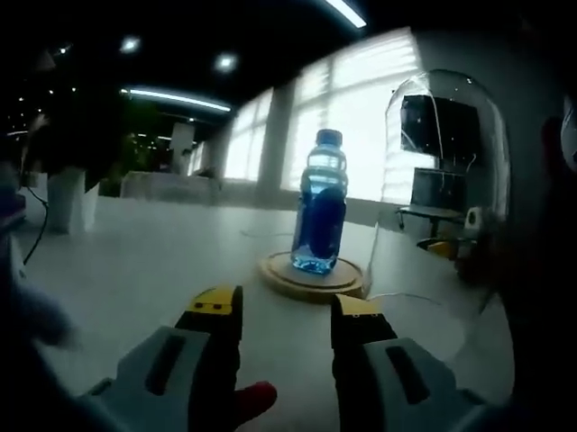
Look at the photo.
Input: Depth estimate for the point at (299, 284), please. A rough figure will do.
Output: The point at (299, 284) sits about 23 centimetres away.
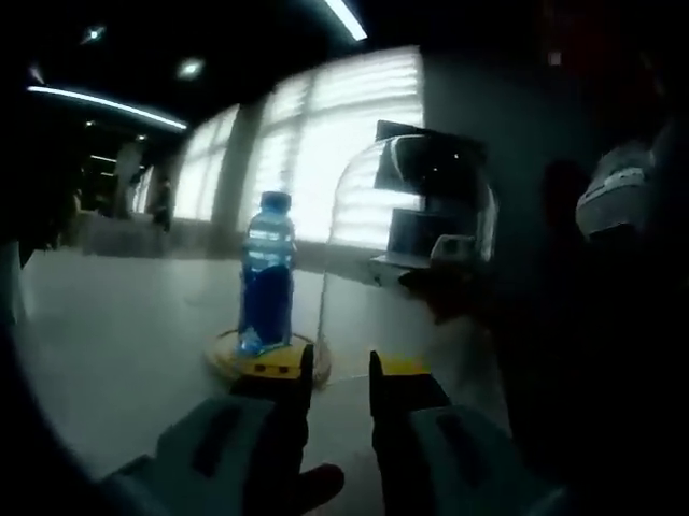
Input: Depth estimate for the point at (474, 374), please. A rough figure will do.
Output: The point at (474, 374) sits about 29 centimetres away.
